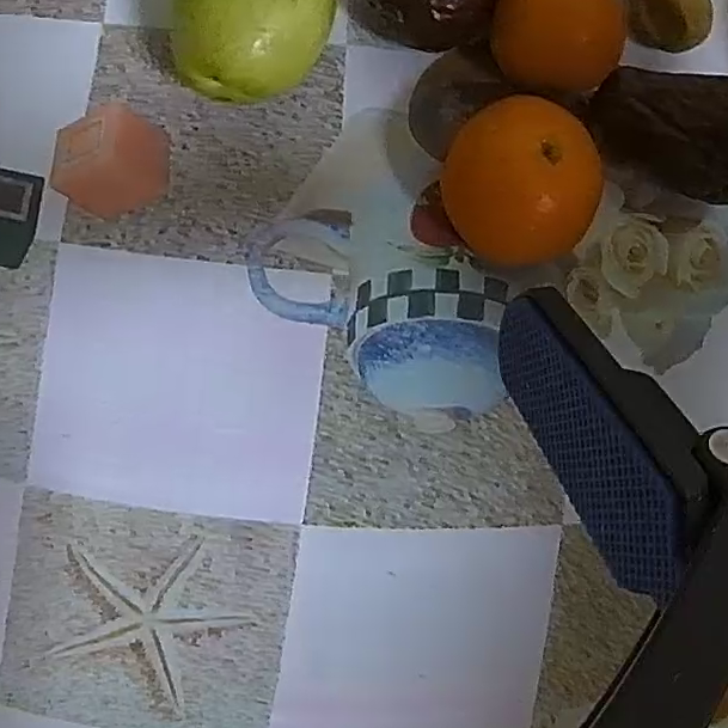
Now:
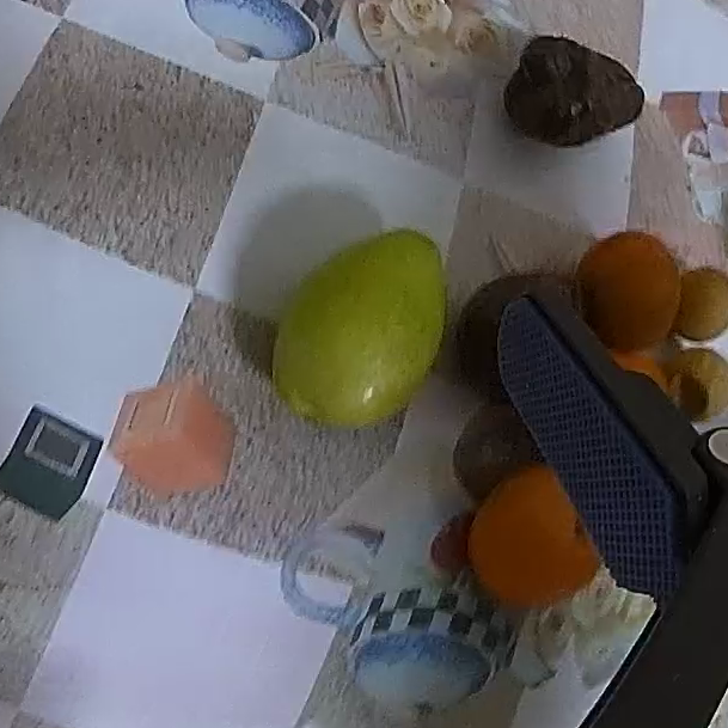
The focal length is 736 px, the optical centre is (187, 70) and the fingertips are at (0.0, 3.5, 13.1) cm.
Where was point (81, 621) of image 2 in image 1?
[62, 369]
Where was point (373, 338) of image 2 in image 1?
out of view
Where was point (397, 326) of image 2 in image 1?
out of view
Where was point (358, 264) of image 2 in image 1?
out of view
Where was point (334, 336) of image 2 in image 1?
out of view
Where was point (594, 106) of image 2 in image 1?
out of view
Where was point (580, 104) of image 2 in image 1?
out of view
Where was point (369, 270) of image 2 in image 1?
out of view
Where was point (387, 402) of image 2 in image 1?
[287, 51]
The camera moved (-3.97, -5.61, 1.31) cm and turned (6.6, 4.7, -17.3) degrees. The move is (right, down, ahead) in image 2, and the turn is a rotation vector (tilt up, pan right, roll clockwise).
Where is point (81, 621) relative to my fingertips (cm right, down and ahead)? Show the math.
Same point in image 1: (62, 369)
Lens distortion: too large to triangulate
Estimated depth ≈ 13.8 cm
Right of the camera ≈ -2.5 cm
Down from the camera ≈ 13.1 cm
From the fingertips = (right, down, depth) - fingertips = (-2.5, 13.1, 13.8) - (0.0, 3.5, 13.1) = (-2.5, 9.6, 0.7) cm
Between the fingers? no
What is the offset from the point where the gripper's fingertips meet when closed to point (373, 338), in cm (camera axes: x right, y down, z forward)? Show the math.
Same point in image 1: out of view, so can't triangulate
Estimated depth ≈ 15.1 cm
Right of the camera ≈ 4.1 cm
Down from the camera ≈ 5.9 cm
From the fingertips = (right, down, depth) - fingertips = (4.1, 5.9, 15.1) - (0.0, 3.5, 13.1) = (4.1, 2.4, 2.0) cm
Between the fingers? no
